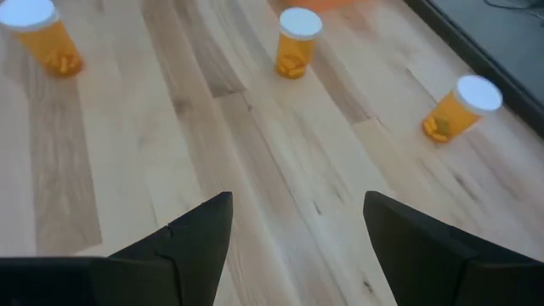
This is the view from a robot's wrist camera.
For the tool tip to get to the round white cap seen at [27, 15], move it 232 mm to the left, 87 mm up and 177 mm forward.
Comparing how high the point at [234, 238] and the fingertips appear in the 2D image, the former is lower.
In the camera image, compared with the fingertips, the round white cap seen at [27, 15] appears higher.
